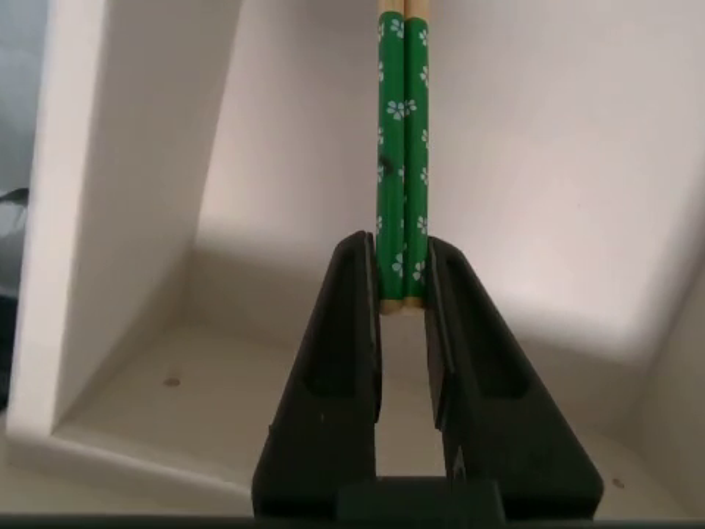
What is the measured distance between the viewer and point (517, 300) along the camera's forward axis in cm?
33.5

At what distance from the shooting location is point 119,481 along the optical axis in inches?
8.25

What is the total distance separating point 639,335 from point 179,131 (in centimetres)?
32.5

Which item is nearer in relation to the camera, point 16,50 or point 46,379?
point 46,379

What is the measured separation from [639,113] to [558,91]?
55 mm

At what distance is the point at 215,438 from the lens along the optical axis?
23.1cm

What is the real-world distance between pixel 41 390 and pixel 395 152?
188mm

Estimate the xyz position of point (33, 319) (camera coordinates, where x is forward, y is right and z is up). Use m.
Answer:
(0.209, -0.137, -0.024)

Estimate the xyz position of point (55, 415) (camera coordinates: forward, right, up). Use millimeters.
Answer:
(220, -135, -68)

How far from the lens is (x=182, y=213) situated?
0.966ft

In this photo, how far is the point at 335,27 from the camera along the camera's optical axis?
29.6 cm

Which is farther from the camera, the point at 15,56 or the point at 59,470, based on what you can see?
the point at 15,56

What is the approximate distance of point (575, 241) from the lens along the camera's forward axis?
0.327 meters

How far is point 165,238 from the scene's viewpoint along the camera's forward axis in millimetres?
281

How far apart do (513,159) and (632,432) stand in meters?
0.205

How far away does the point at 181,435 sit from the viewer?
228 mm

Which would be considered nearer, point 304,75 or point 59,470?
point 59,470

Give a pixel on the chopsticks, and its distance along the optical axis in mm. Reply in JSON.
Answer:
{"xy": [403, 147], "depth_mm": 159}
